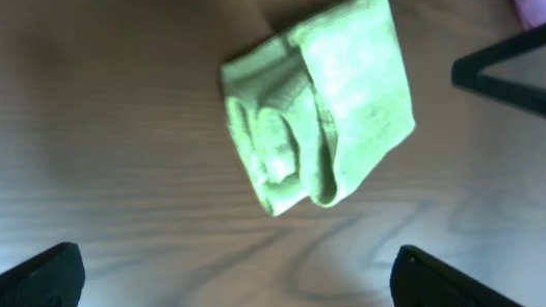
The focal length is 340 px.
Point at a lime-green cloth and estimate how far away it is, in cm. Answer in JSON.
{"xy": [318, 105], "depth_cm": 22.2}
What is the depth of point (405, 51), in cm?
32.2
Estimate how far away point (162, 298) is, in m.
0.220
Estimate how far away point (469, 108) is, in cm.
38.4
